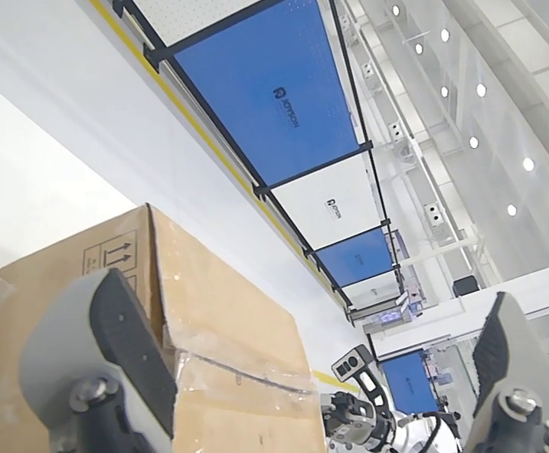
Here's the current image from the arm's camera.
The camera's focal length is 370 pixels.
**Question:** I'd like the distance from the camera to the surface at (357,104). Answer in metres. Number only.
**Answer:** 2.848

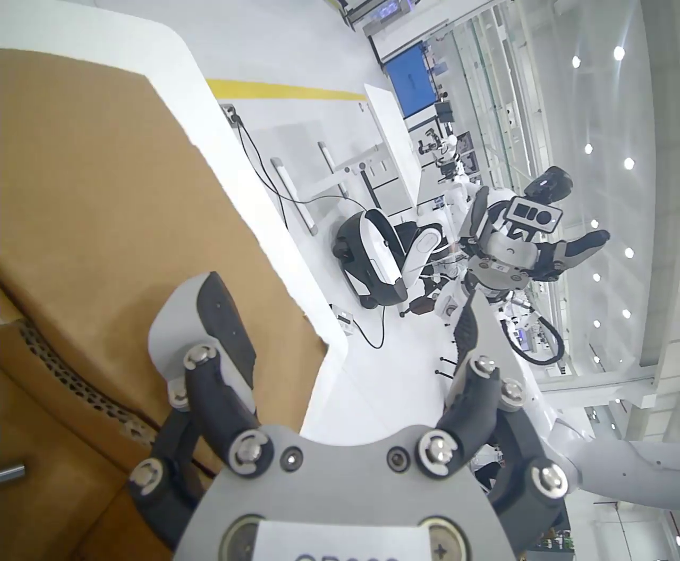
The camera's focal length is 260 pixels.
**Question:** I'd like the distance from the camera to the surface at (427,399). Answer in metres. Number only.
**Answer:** 2.670

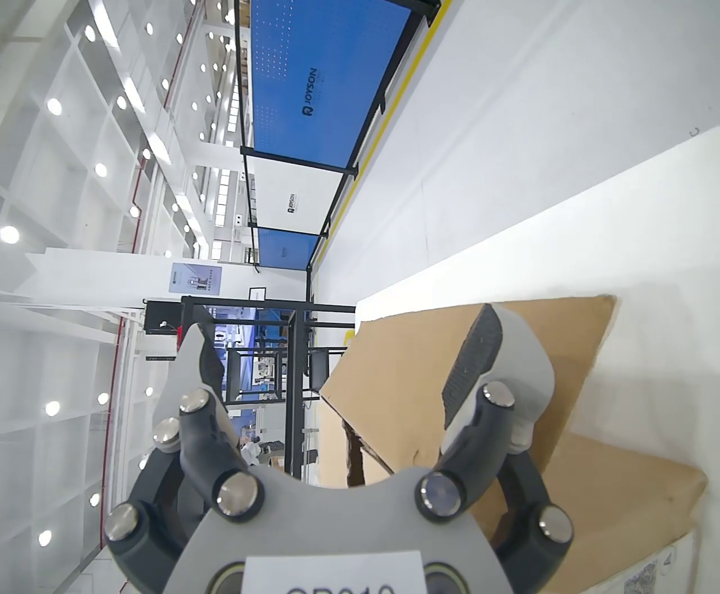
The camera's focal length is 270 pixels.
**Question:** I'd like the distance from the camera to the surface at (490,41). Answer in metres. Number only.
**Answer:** 1.180

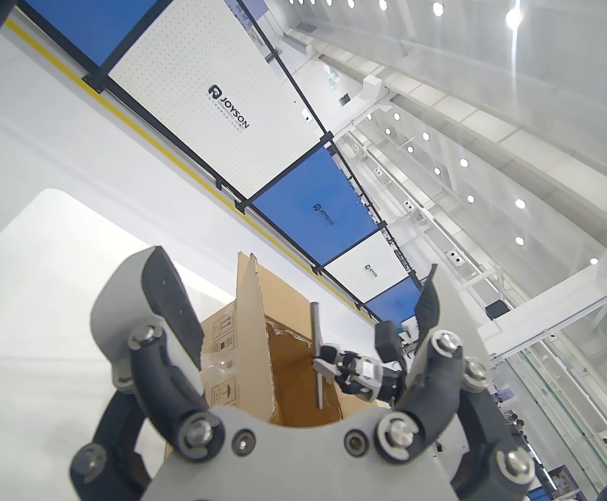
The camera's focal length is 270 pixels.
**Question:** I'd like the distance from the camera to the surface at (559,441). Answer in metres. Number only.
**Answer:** 5.089

